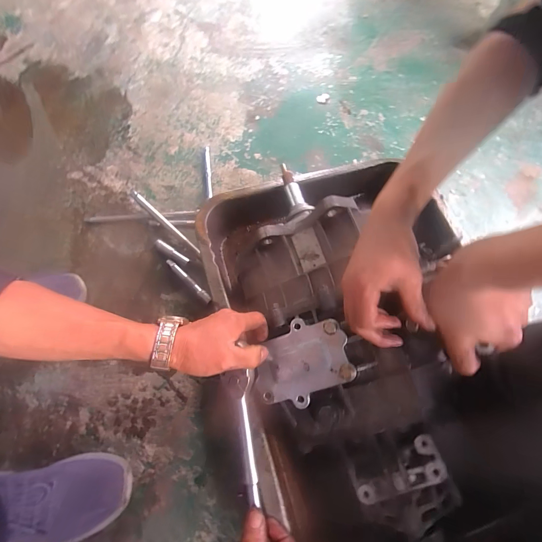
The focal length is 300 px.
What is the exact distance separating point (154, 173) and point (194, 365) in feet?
1.705

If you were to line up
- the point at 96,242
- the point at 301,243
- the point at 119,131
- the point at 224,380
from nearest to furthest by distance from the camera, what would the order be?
the point at 224,380
the point at 301,243
the point at 96,242
the point at 119,131

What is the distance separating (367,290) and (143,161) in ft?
2.038

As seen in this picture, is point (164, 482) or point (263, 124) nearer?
point (164, 482)

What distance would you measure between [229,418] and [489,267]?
424 mm

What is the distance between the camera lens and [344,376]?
0.356 m

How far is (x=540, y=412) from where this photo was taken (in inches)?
19.61

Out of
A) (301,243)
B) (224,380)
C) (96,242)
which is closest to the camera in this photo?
(224,380)

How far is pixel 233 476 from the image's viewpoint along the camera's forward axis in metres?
0.465

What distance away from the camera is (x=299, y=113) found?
2.527ft

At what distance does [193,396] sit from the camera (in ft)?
1.665

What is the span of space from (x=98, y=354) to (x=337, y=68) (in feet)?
2.981

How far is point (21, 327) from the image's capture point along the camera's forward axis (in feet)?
0.972

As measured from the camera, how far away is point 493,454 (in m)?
0.488

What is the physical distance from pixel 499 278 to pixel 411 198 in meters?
0.106

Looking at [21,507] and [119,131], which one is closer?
[21,507]

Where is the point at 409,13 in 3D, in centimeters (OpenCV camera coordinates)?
(43.0, -80.0, 93.7)

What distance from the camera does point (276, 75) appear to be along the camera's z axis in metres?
0.814

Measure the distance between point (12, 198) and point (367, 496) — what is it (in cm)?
151.7

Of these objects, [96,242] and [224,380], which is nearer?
[224,380]

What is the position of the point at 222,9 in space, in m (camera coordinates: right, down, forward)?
(-0.152, -0.814, 0.938)

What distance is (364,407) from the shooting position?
36.1cm

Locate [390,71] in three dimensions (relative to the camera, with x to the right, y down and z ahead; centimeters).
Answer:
(32.9, -54.9, 83.1)
